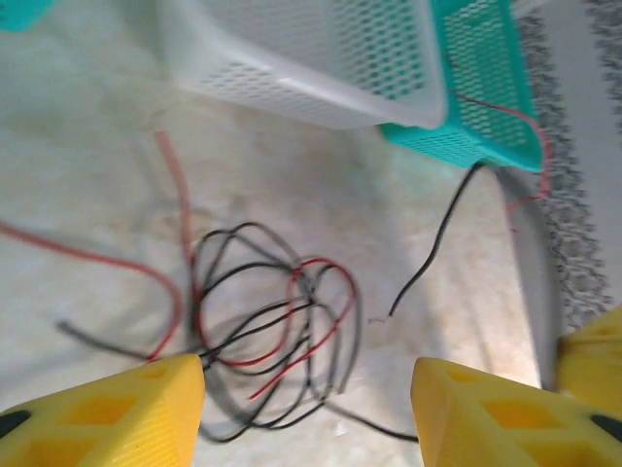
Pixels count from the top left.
larger camera distance the point at (63,283) or the point at (256,101) ... point at (256,101)
front-most of the point at (118,331), the point at (454,121) ... point at (118,331)
camera depth of the point at (481,292) (cm) ... 55.1
farther one between the point at (448,201) and the point at (37,117) ... point at (448,201)
straight-line distance the point at (37,117) to the point at (63,283) (cm) ... 10.3
estimated 3D distance, the point at (448,201) to the point at (118,331) (cm) ... 45.6
